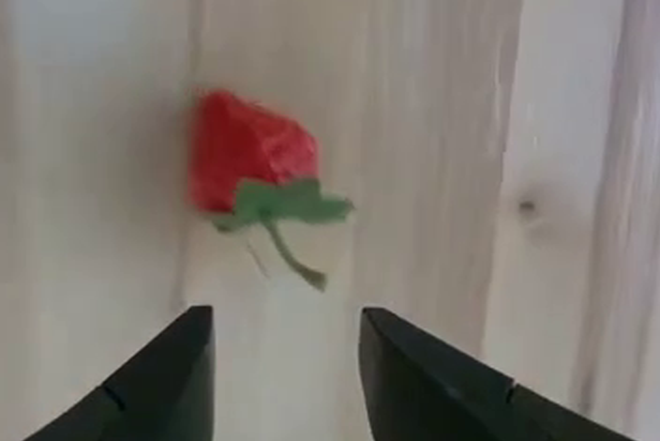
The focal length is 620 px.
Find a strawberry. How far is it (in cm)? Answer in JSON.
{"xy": [254, 164], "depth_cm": 16.7}
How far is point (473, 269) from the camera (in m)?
0.207
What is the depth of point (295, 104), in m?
0.183
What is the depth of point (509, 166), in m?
0.199
